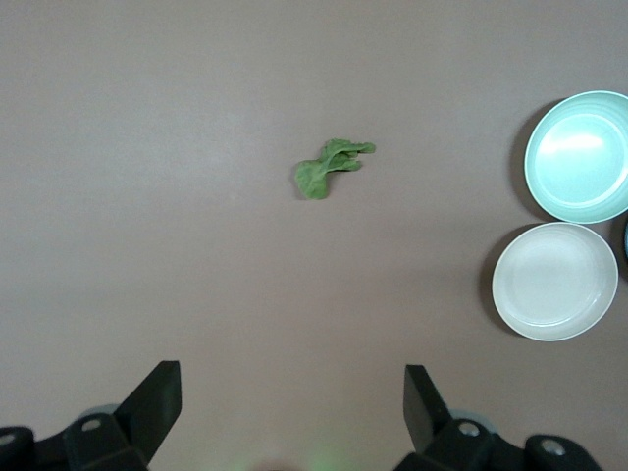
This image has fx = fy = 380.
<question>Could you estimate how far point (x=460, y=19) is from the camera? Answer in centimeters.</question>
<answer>57.1</answer>
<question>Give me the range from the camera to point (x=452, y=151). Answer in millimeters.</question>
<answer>603</answer>
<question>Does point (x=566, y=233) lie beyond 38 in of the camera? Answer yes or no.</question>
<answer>no</answer>
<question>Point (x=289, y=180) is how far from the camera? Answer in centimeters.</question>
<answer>61.7</answer>
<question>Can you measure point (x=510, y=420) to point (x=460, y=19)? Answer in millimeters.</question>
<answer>677</answer>
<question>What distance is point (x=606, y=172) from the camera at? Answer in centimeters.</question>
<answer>59.3</answer>
